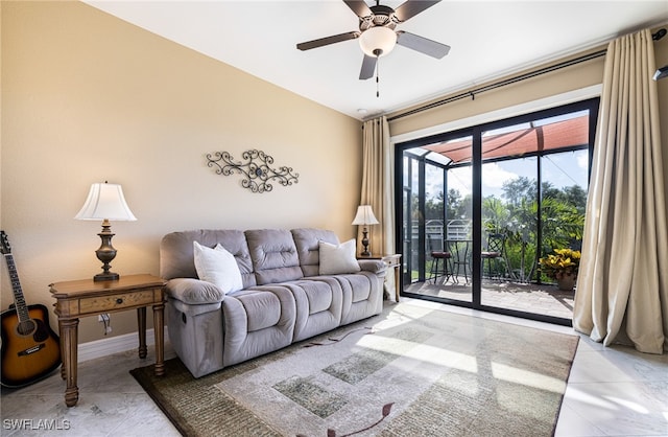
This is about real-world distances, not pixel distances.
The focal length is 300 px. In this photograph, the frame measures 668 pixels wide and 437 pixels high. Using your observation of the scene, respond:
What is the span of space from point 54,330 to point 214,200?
1.57 metres

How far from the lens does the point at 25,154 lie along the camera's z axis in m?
2.11

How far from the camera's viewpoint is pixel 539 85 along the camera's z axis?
10.5ft

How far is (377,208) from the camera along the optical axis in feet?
14.6

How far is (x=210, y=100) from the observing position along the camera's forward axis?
3049mm

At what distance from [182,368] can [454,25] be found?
136 inches

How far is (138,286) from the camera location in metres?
1.96

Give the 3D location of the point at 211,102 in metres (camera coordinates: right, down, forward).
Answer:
(-1.25, -1.18, 3.06)

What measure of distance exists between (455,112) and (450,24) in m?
1.47

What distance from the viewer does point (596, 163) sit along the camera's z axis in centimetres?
279

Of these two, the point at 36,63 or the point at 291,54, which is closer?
the point at 36,63

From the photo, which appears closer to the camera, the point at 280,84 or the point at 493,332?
the point at 493,332

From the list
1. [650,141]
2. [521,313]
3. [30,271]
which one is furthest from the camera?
[521,313]

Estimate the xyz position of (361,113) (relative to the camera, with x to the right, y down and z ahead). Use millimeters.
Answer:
(418, -1585, 4527)

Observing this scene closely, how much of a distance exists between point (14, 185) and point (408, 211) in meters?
4.18

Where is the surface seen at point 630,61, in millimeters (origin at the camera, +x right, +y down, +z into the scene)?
(2575, -1362, 2598)

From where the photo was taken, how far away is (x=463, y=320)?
3.25m

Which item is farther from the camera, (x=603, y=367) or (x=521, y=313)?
(x=521, y=313)

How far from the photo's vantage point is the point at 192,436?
1433 millimetres

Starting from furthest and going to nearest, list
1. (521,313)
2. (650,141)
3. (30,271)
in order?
(521,313) > (650,141) > (30,271)

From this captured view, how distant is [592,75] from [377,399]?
138 inches

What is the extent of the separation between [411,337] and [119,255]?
2625 mm

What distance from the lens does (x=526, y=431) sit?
1486 millimetres
